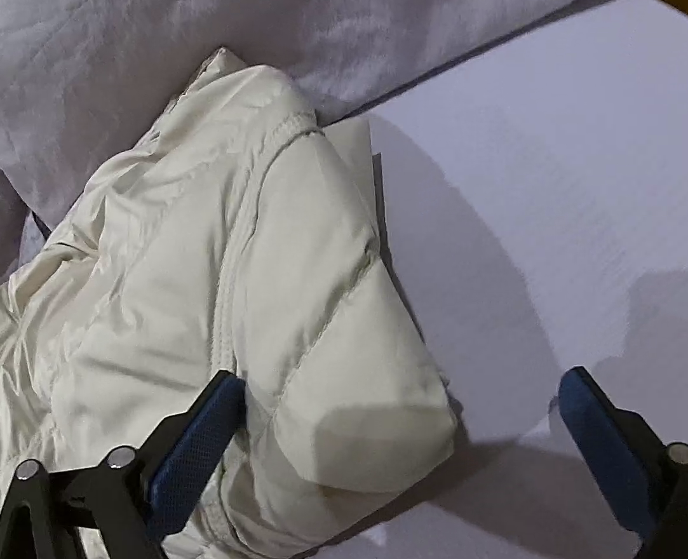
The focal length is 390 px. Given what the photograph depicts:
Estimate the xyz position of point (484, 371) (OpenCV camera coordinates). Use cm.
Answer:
(5.4, 3.7, 14.3)

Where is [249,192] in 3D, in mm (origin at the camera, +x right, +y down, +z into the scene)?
(-38, -34, 149)

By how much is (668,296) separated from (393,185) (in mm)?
140

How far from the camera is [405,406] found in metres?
0.099

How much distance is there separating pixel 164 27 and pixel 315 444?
0.201 meters

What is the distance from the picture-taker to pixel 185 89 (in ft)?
0.625

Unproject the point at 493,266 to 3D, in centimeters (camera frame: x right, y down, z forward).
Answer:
(6.3, -0.5, 15.6)

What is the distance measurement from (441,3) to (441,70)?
1.70 inches

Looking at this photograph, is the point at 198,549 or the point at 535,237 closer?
the point at 198,549

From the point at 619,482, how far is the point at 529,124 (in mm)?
171

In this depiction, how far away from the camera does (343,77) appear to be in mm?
206

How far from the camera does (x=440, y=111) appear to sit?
198 millimetres

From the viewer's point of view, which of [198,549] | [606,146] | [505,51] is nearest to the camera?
[198,549]

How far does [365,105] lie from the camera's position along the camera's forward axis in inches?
8.74

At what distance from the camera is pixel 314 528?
107mm

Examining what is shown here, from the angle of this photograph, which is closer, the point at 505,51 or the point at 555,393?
the point at 555,393

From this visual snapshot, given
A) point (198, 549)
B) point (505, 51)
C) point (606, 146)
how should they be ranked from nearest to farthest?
point (198, 549), point (606, 146), point (505, 51)

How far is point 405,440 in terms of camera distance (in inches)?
3.85

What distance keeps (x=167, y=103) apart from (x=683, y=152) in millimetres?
281

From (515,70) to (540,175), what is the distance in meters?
0.079

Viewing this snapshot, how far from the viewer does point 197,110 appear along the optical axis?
6.99 inches

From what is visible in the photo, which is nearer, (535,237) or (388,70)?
(535,237)

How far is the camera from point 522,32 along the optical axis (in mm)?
198
